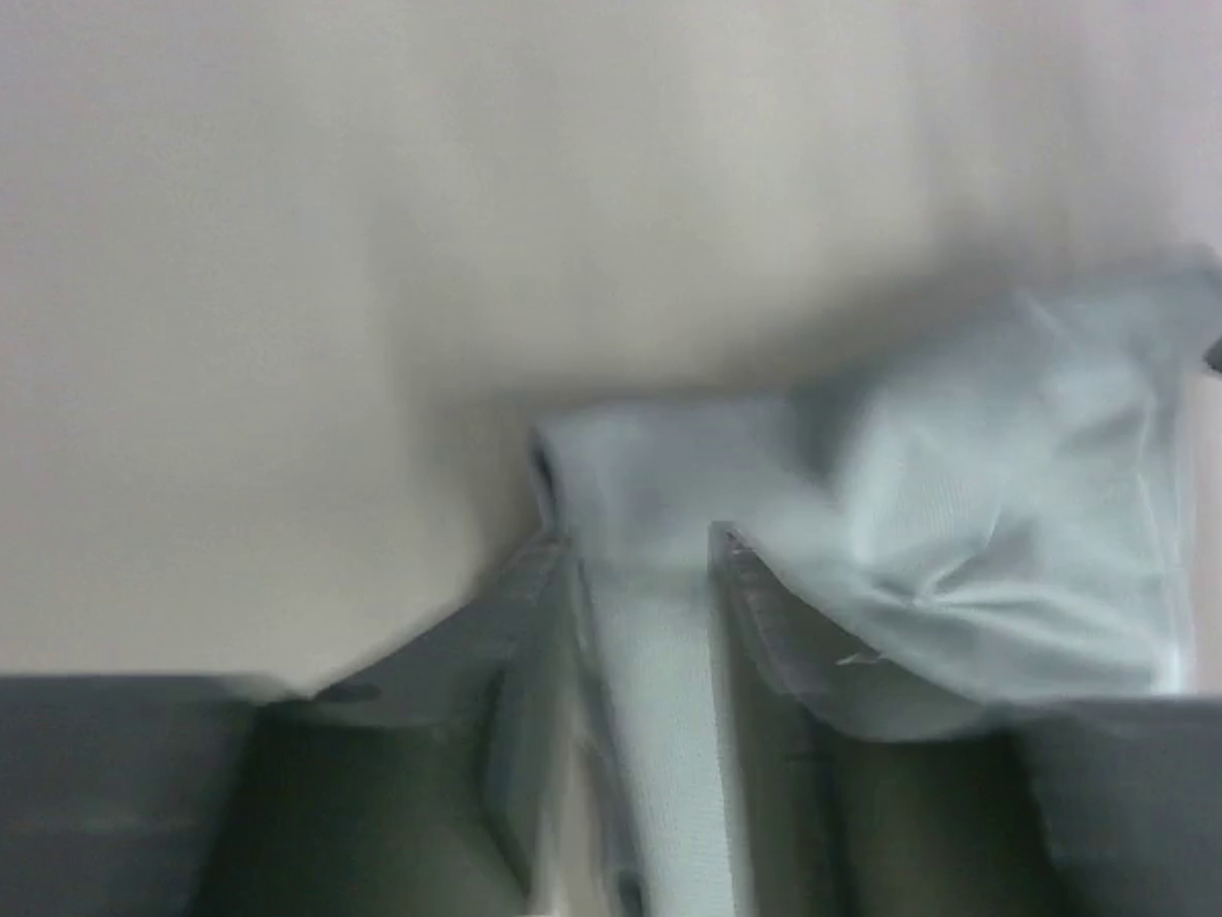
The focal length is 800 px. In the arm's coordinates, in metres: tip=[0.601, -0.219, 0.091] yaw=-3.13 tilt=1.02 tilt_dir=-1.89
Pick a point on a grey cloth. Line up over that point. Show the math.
Grey cloth: pixel (974, 495)
Spot straight below the gripper: (533, 530)
Gap right in the image ≈ 0.129 m
Gap up in the image ≈ 0.009 m
Image right, in the arm's axes = (cos(yaw), sin(yaw)) = (cos(-3.13), sin(-3.13)) = (-1.000, -0.012)
Image up, in the arm's axes = (-sin(yaw), cos(yaw)) = (0.012, -1.000)
Move = gap right × image right + gap up × image up = 0.129 × (-1.000, -0.012) + 0.009 × (0.012, -1.000) = (-0.129, -0.011) m
New position = tip + move = (0.601, -0.219) + (-0.129, -0.011) = (0.472, -0.230) m
Distance to move = √((-0.129)² + (-0.011)²) = 0.129 m
Lined up before the move (within 0.02 m)? 0.129 ≥ 0.02, so no
